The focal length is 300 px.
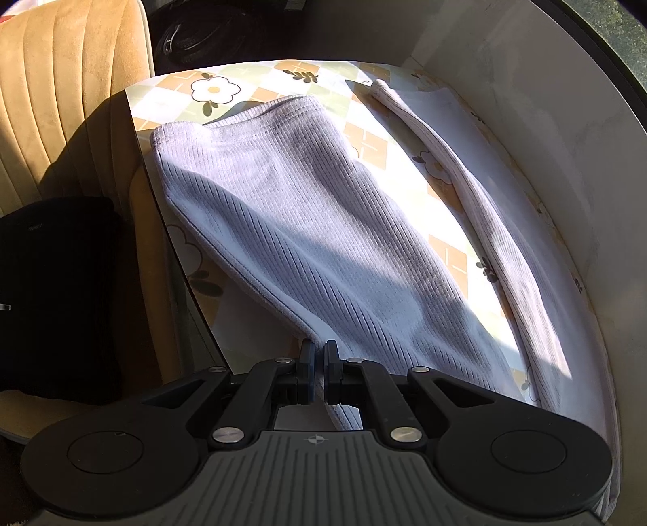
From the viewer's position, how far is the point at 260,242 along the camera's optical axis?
0.624 feet

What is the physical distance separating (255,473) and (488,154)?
0.513 meters

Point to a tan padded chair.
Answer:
(68,94)

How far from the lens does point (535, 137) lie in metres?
0.397

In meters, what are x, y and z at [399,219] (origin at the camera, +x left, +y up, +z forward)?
(-0.066, 0.046, 0.243)

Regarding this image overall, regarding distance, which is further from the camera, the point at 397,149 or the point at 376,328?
the point at 397,149

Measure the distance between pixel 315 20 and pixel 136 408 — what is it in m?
0.919

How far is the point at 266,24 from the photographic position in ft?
2.024

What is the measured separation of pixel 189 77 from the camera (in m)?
0.279

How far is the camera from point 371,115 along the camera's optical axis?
1.133 ft

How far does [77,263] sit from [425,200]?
456 millimetres

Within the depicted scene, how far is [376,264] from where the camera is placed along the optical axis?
24.2 centimetres

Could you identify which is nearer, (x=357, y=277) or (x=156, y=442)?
(x=156, y=442)

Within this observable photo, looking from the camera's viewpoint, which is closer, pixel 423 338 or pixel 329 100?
pixel 423 338

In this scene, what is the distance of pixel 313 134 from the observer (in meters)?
0.253

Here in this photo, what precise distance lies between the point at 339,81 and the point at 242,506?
1.445 ft

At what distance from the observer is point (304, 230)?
233 millimetres

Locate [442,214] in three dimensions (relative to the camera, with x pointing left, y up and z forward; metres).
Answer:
(-0.136, 0.067, 0.314)

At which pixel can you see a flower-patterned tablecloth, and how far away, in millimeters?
[209,86], 282 millimeters
